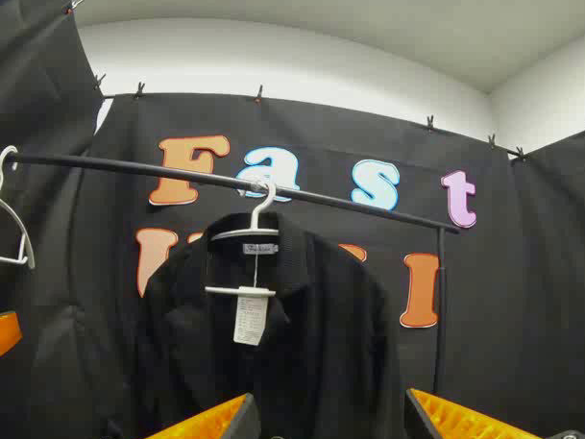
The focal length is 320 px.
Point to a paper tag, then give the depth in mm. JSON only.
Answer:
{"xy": [250, 320], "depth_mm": 436}

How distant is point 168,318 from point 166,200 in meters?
0.73

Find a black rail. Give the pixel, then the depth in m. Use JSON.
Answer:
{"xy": [140, 169], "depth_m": 0.422}

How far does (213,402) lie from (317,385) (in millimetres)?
175

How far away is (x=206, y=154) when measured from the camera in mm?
1121

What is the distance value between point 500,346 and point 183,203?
4.735 ft

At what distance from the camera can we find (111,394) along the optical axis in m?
0.74

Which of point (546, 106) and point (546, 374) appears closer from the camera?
point (546, 374)

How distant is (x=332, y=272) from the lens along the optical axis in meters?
0.39

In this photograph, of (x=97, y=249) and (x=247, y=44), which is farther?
(x=247, y=44)

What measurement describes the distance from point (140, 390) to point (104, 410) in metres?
0.62

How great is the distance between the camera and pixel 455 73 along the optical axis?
1.94 metres

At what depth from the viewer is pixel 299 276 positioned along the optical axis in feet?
1.24

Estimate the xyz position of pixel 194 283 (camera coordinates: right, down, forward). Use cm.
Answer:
(-15.1, 10.7, 44.1)

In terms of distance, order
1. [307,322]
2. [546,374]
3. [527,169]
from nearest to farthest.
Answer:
[307,322] < [546,374] < [527,169]

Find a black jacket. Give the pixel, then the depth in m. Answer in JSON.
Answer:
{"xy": [284, 369], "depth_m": 0.354}

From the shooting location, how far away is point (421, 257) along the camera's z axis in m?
1.07

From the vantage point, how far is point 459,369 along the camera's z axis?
932mm

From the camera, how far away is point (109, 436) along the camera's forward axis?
2.153 feet

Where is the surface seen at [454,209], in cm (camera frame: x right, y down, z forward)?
(67.6, -6.0, 116.2)
